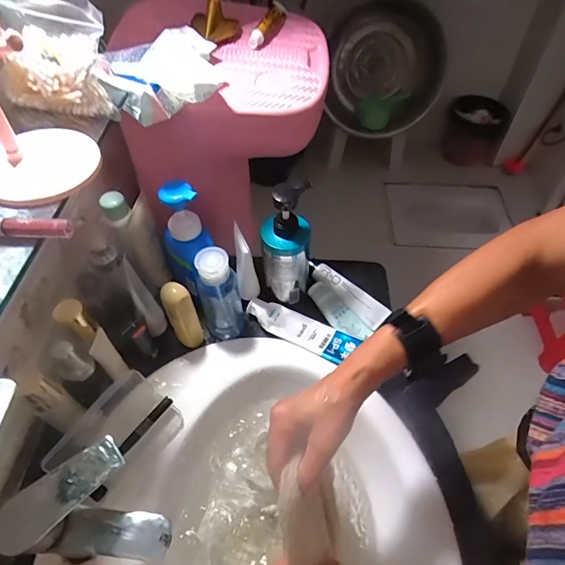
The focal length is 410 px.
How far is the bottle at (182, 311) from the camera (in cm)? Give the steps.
Edges: (169, 281), (195, 348)
Actual size ≈ 10.4 cm
Apparent size = √((195 − 169)² + (348 − 281)²) = 72 px
Distance from the camera = focal length × actual size ÷ apparent size = 410 × 10.4 ÷ 72 = 59.2 cm
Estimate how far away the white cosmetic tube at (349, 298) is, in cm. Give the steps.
Edges: (310, 261), (381, 324)
Actual size ≈ 15.9 cm
Apparent size = √((381 − 310)² + (324 − 261)²) = 95 px
Distance from the camera = focal length × actual size ÷ apparent size = 410 × 15.9 ÷ 95 = 68.6 cm
